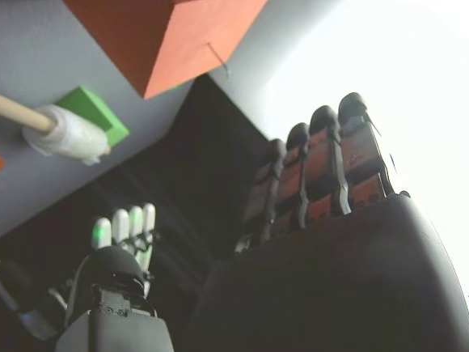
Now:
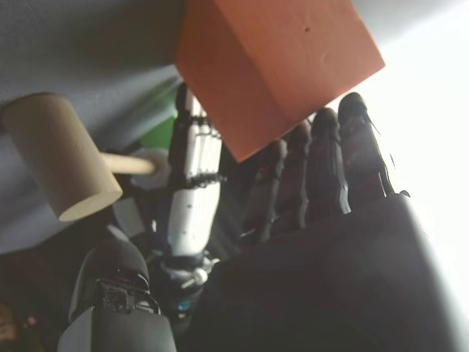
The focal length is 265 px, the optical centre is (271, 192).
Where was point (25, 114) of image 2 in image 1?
out of view
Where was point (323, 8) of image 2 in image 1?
out of view
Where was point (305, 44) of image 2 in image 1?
out of view
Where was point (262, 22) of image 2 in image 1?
out of view
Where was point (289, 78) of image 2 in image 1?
out of view
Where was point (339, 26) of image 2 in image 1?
out of view
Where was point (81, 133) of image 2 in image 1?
out of view
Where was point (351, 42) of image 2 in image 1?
out of view
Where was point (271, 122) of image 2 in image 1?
[156, 11]
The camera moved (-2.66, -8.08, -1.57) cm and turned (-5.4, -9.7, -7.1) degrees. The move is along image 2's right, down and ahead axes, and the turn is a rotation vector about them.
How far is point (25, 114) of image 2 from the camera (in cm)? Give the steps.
Match in image 1: out of view, so can't triangulate
Depth by eye: about 15.3 cm
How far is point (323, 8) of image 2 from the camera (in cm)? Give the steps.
Match in image 1: out of view, so can't triangulate
Depth by eye: about 16.0 cm
